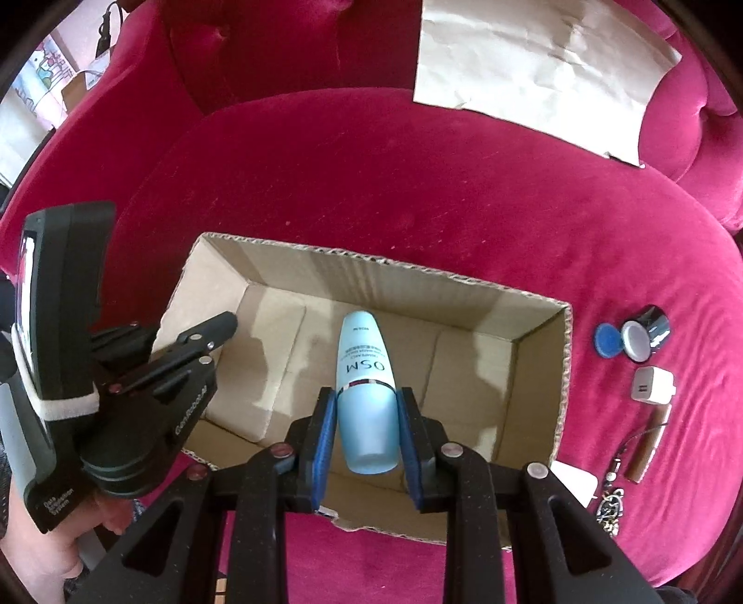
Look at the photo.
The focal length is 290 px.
[request] Would a 1 centimeter gap between the fingers be too small for the pale blue bottle at x=365, y=371?
1. Yes
2. No
[reply] 1
[request] Is the blue round lid at x=609, y=340 a place that the open cardboard box at x=563, y=371 reaches by moving closer to the camera or farther from the camera?
1. farther
2. closer
[reply] 1
[request] Would the blue round lid at x=609, y=340 need to be nudged right or left to be horizontally centred in the image?
1. right
2. left
[reply] 2
[request] In the picture, would the blue round lid at x=609, y=340 be moved right or left to get to the pale blue bottle at x=365, y=371?
1. left
2. right
[reply] 1
[request] When the pale blue bottle at x=365, y=371 is moved to the open cardboard box at x=563, y=371, does it go right or left in the photo?
1. right
2. left
[reply] 1
